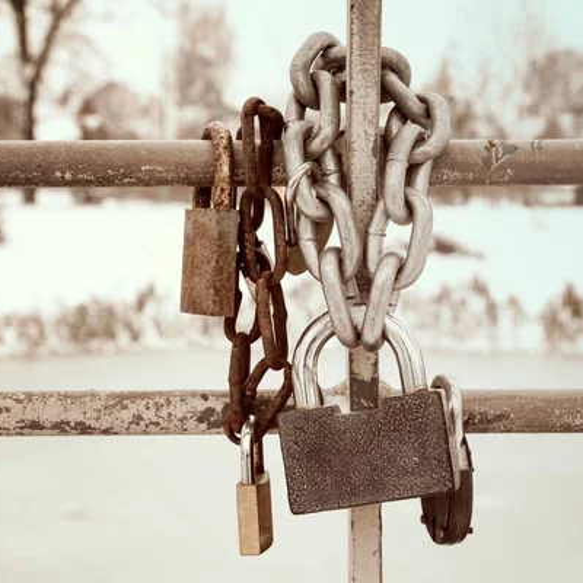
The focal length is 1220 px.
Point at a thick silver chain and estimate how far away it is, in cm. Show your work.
Position in the image: (335, 207)
Edge pixels: (335, 38), (365, 347)
Size in pixels = √((365 - 335)² + (347 - 38)²) = 310 px
Real size ≈ 15.3 cm
Distance = focal length · real size / size in pixels = 1220 · 15.3 / 310 = 60.2 cm
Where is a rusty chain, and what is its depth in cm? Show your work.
Position in the image: (258, 279)
Edge pixels: (258, 442), (261, 101)
Size in pixels = √((261 - 258)² + (442 - 101)²) = 341 px
Real size ≈ 17.2 cm
Distance = focal length · real size / size in pixels = 1220 · 17.2 / 341 = 61.5 cm
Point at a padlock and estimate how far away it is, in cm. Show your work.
Position in the image: (365, 435)
Edge pixels: (279, 427), (454, 442)
Size in pixels = √((454 - 279)² + (442 - 427)²) = 176 px
Real size ≈ 8.4 cm
Distance = focal length · real size / size in pixels = 1220 · 8.4 / 176 = 58.2 cm
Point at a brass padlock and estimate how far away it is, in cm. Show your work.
Position in the image: (212, 236)
Edge pixels: (206, 315), (220, 124)
Size in pixels = √((220 - 206)² + (315 - 124)²) = 192 px
Real size ≈ 9.7 cm
Distance = focal length · real size / size in pixels = 1220 · 9.7 / 192 = 61.6 cm
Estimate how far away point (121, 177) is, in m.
0.634
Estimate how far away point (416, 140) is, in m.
0.614
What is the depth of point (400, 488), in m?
0.582
